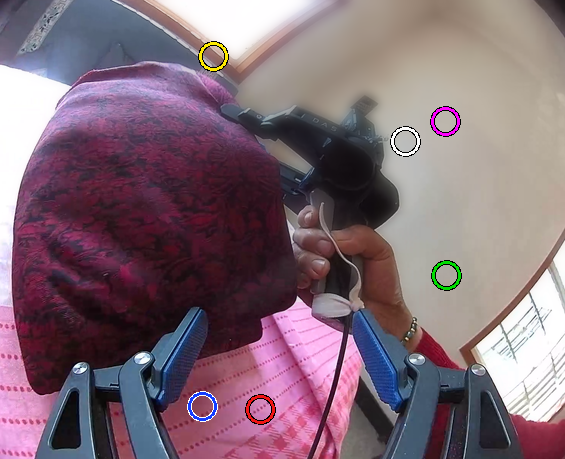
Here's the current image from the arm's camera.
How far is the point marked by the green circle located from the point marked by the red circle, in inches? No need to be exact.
62 inches
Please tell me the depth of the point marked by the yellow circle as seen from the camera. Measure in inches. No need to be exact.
45 inches
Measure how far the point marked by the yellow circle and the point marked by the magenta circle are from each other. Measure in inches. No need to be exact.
67 inches
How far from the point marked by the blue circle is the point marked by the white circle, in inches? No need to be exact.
73 inches
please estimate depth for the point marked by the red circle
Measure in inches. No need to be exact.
7 inches
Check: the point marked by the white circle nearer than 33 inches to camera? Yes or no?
No
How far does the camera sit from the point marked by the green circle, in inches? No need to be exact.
50 inches
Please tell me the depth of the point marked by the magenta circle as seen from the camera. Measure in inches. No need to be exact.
53 inches
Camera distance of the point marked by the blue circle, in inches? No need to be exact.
6 inches
